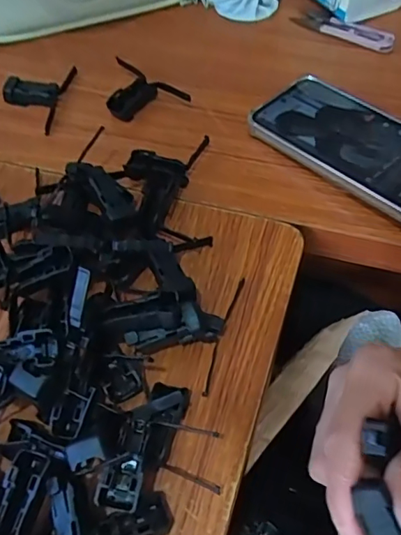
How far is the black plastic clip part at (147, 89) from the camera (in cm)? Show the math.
Edges: (116, 60), (191, 100)
Real span ≈ 7.3 cm
Apparent span = sqrt((191 - 116)^2 + (100 - 60)^2) = 85 px
Focal length ≈ 490 px
Depth = focal length * real span / apparent span = 490 * 7.3 / 85 = 42.1 cm
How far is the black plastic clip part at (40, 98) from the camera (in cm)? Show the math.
Edges: (75, 67), (44, 134)
Real span ≈ 6.4 cm
Apparent span = sqrt((75 - 44)^2 + (134 - 67)^2) = 74 px
Depth = focal length * real span / apparent span = 490 * 6.4 / 74 = 42.4 cm
